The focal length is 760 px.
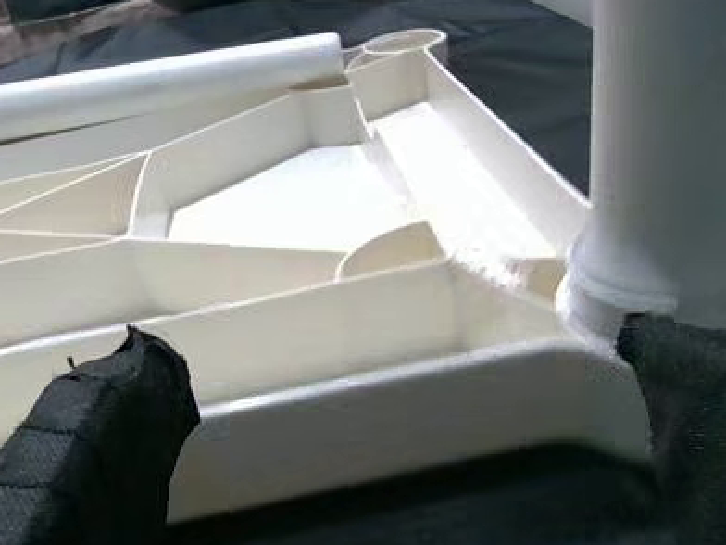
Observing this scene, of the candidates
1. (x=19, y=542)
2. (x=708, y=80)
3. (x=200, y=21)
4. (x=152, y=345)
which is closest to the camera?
(x=19, y=542)

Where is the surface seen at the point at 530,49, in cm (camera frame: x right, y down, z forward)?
(11.3, -15.0, 51.5)

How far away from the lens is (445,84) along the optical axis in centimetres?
38.2

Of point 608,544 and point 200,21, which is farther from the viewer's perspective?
point 200,21

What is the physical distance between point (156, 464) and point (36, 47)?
1.10 meters

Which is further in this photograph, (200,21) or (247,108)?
(200,21)

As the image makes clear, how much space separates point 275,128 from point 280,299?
20.7 cm

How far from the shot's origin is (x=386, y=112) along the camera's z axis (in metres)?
0.41

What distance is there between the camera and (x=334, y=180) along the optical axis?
0.35 metres

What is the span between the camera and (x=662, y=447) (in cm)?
9.4

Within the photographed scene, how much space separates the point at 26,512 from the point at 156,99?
0.35m

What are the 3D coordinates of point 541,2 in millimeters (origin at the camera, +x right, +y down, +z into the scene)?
(152, -229, 651)

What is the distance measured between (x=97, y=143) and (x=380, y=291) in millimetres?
252

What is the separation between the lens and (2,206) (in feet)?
1.14

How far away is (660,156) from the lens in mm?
146

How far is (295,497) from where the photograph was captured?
18.4 centimetres

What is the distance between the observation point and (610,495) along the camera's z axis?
171mm

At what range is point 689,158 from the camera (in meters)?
0.14

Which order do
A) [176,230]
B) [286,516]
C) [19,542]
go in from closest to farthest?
[19,542]
[286,516]
[176,230]

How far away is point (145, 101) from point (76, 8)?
0.77 metres

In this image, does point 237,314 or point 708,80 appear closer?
point 708,80

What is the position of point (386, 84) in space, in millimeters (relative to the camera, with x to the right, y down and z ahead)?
(12, -100, 406)

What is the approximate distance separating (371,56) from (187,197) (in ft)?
0.43
